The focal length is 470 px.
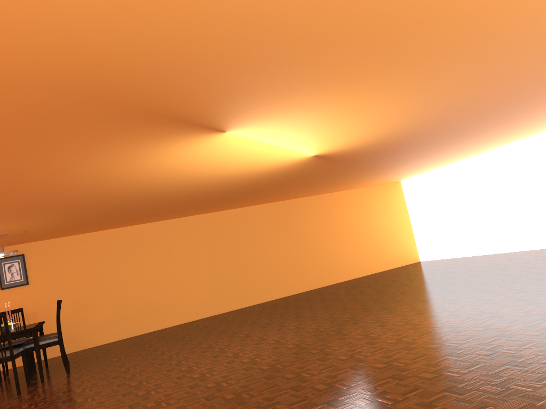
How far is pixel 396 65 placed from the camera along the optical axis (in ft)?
8.99

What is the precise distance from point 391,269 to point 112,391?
6723 millimetres

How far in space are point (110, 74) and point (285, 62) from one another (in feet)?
2.72

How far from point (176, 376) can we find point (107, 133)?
208 cm

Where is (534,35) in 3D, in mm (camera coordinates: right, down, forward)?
(1506, -977, 2728)

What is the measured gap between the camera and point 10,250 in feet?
22.6

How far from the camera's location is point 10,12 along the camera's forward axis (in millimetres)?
1483

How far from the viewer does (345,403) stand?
2360 mm

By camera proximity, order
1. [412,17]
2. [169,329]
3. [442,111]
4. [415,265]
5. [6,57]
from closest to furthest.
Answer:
1. [6,57]
2. [412,17]
3. [442,111]
4. [169,329]
5. [415,265]

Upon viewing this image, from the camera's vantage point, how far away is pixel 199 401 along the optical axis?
2.96 metres

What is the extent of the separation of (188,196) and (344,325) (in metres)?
2.53

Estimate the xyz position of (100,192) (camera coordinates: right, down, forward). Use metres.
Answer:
(-1.64, -0.11, 4.51)

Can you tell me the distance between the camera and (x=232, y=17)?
1.80m

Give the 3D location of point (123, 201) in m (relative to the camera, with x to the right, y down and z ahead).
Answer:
(-1.66, -0.03, 5.26)

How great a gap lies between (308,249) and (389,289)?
2.65m

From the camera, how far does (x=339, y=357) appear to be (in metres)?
3.29

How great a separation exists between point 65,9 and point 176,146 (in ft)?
6.35

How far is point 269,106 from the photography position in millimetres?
2983

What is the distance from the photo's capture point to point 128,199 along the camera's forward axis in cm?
519

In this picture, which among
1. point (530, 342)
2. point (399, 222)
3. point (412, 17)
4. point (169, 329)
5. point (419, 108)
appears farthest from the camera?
point (399, 222)

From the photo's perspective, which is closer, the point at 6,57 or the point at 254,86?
the point at 6,57

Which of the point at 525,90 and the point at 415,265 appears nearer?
the point at 525,90

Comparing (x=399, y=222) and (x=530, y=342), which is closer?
(x=530, y=342)
